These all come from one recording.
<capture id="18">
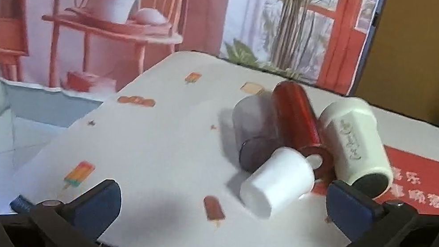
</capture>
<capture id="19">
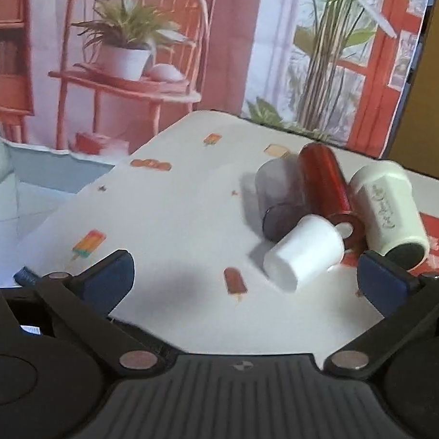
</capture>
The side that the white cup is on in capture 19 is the right.
